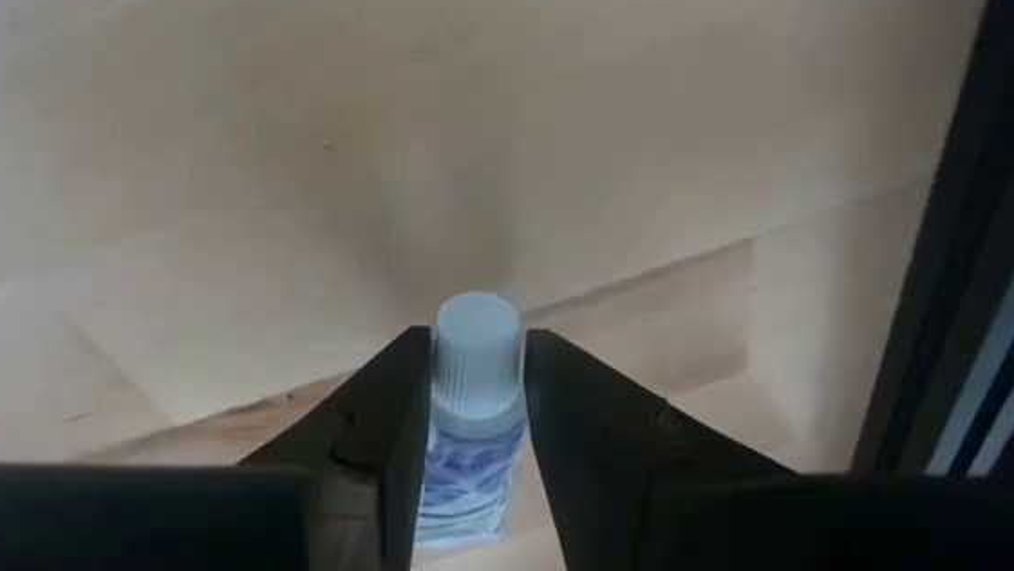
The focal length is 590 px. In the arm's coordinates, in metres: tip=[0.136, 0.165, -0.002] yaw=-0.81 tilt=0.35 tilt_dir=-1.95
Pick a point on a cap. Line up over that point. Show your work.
Cap: pixel (478, 356)
Where the gripper would land: (491, 349)
Error right in the picture ≈ -0.002 m
Error up in the picture ≈ 0.001 m
Picture right, in the arm's axes = (cos(yaw), sin(yaw)) = (cos(-0.81), sin(-0.81)) = (0.689, -0.724)
Picture up, in the arm's axes = (-sin(yaw), cos(yaw)) = (0.724, 0.689)
Move = error right × picture right + error up × picture up = -0.002 × (0.689, -0.724) + 0.001 × (0.724, 0.689) = (-0.001, 0.002) m
New position = tip + move = (0.136, 0.165) + (-0.001, 0.002) = (0.135, 0.167) m
Length of the move = √((-0.001)² + 0.002²) = 0.002 m
Lined up already (within 0.02 m)? 0.002 < 0.02, so yes
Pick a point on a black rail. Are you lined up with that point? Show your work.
Black rail: pixel (946, 282)
Where the gripper would land: (491, 349)
Error right in the picture ≈ 0.113 m
Error up in the picture ≈ -0.009 m, after correcting for the viewing angle (in raw pixels, the point is above the landing spot)
Picture right, in the arm's axes = (cos(yaw), sin(yaw)) = (cos(-0.81), sin(-0.81)) = (0.689, -0.724)
Picture up, in the arm's axes = (-sin(yaw), cos(yaw)) = (0.724, 0.689)
Move = error right × picture right + error up × picture up = 0.113 × (0.689, -0.724) + (-0.009) × (0.724, 0.689) = (0.071, -0.088) m
New position = tip + move = (0.136, 0.165) + (0.071, -0.088) = (0.207, 0.077) m
Length of the move = √(0.071² + (-0.088)²) = 0.113 m
Lined up (within 0.02 m)? 0.113 ≥ 0.02, so no
